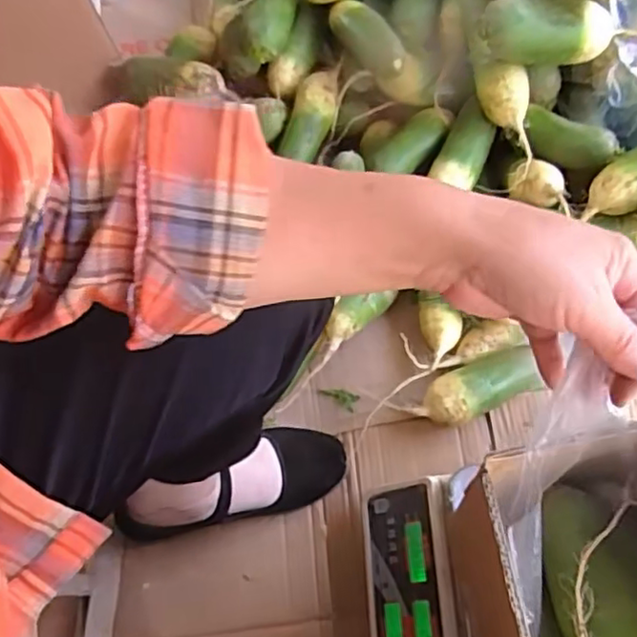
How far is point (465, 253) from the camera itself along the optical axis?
0.285 meters

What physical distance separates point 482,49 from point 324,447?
18.52 inches

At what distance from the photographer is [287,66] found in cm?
83.9

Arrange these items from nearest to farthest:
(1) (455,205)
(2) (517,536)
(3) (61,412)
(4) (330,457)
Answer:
(1) (455,205) < (2) (517,536) < (3) (61,412) < (4) (330,457)

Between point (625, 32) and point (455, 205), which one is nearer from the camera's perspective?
point (455, 205)

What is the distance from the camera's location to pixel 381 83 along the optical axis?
2.626 ft

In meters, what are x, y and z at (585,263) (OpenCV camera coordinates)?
(0.118, -0.024, 0.273)

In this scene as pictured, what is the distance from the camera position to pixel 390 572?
61.4cm

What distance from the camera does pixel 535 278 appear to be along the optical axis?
277 millimetres

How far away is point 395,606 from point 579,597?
0.930ft

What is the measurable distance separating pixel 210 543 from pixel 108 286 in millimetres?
463

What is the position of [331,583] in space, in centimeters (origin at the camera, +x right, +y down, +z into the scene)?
(1.6, 28.3, 67.0)

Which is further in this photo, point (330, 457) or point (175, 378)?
point (330, 457)

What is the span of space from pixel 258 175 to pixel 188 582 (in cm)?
51.7

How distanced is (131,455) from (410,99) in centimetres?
58.7

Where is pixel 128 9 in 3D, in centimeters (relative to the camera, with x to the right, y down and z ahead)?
(-29.6, -48.8, 107.7)

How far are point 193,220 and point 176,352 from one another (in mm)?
101

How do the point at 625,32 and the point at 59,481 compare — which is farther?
the point at 625,32

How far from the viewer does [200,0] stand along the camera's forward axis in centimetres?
102.9

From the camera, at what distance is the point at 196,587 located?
67.1cm

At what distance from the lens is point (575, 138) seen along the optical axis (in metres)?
0.723

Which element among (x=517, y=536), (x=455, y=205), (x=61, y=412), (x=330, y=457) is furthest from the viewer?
(x=330, y=457)

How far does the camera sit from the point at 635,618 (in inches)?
15.20
